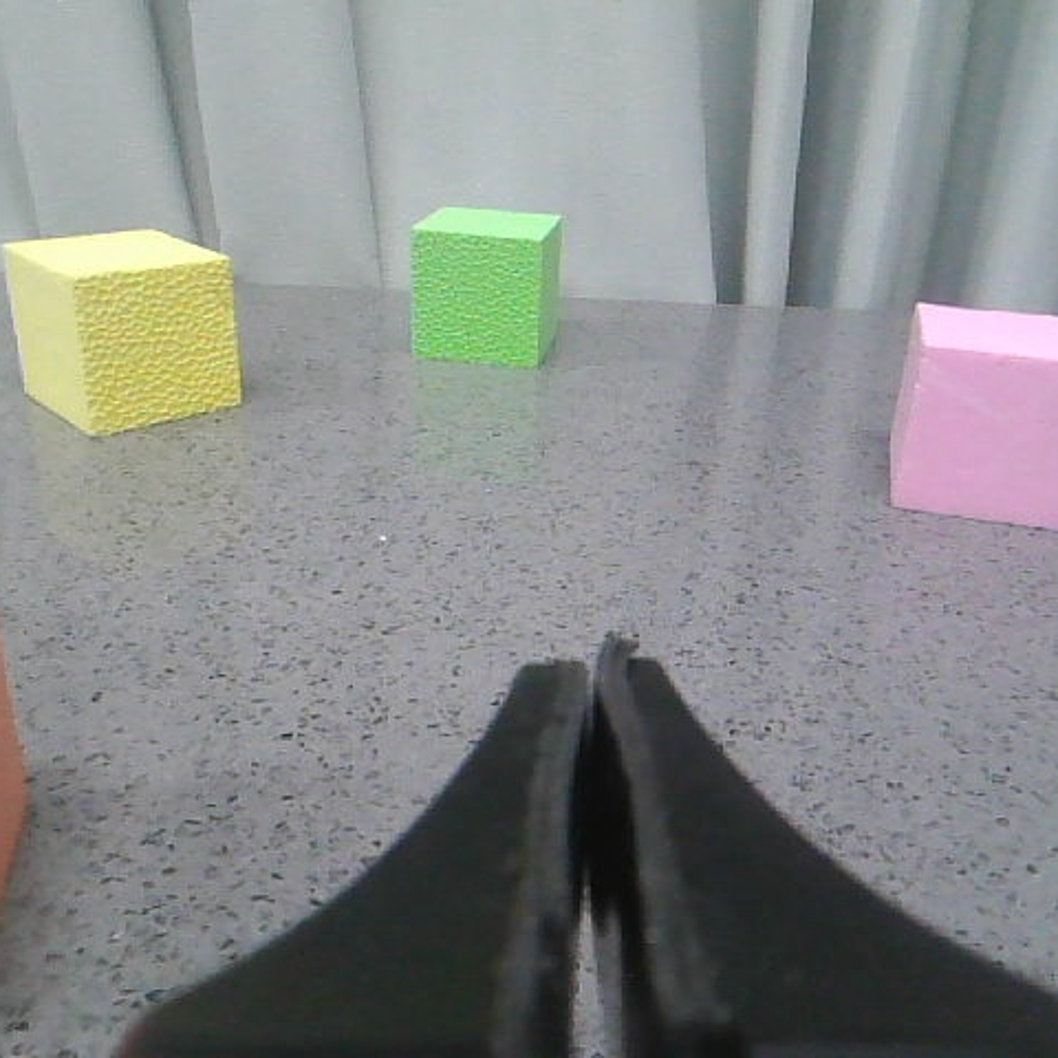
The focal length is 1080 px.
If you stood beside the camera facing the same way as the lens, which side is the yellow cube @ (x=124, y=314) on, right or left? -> left
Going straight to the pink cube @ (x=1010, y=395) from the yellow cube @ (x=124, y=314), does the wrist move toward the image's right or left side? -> right
